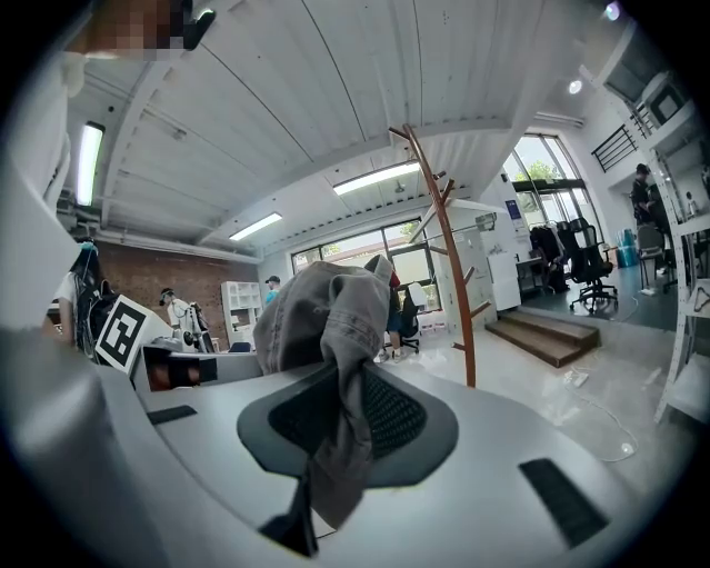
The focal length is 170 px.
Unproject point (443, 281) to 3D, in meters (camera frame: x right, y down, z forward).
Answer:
(1.610, -0.036, 2.825)

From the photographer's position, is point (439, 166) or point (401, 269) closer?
point (439, 166)

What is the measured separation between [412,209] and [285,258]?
341.0 cm

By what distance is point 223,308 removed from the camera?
10.868ft

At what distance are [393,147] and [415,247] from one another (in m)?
2.402

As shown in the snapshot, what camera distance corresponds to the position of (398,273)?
381.7 centimetres

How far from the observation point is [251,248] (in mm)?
4078

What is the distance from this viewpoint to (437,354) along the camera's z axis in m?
2.217

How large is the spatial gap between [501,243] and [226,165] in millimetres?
4617

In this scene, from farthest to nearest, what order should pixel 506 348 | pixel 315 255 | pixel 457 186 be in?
pixel 315 255 > pixel 457 186 > pixel 506 348

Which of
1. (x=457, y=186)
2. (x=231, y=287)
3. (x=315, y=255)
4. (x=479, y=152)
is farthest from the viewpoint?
(x=315, y=255)

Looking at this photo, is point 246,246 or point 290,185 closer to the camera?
point 290,185

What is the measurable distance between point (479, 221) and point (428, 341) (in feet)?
9.323

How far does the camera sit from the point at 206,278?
3.042 m

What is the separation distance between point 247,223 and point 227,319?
219.6 cm

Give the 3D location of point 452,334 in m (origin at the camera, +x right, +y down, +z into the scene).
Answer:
(1.826, 0.943, 2.815)

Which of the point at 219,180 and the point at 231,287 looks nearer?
the point at 219,180

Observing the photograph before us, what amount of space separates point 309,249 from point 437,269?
3.209m

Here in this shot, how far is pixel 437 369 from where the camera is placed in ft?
5.950

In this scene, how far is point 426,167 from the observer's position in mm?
515

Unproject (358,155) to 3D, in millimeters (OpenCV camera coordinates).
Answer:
(39, -1557, 1721)

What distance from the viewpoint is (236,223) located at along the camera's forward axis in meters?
2.815

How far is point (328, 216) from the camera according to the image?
138.13 inches
